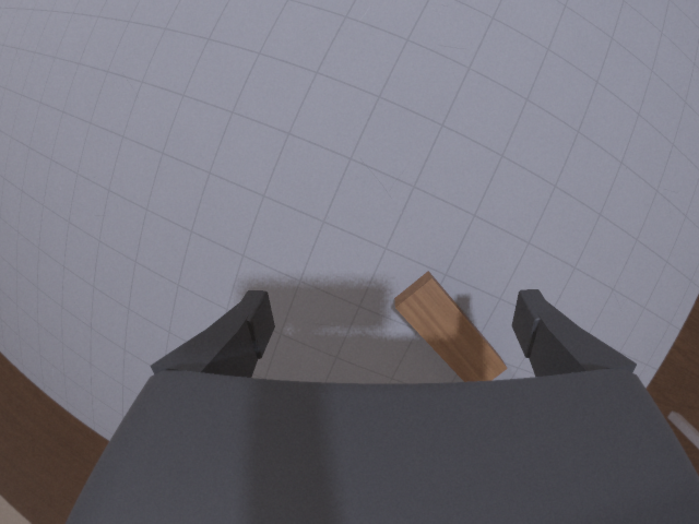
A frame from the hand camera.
- i need the depth for the block at <449, 330>
Give it in inches.
= 8.3
- Which of these two is further from the camera: the surface at <580, 275>, the surface at <122, 465>?
= surface at <580, 275>
- Please give distance of the block at <449, 330> from the surface at <424, 362>. Give it in inches.
= 1.6
- What is the true 3D distance from the surface at <441, 18> to the surface at <82, 79>? Give it in inches.
= 10.9
- What distance separates the surface at <62, 76> from the camera? Give it in inches.
= 8.3
- Please give distance of the surface at <62, 76> from the surface at <394, 189>. Give it in inches.
= 11.8
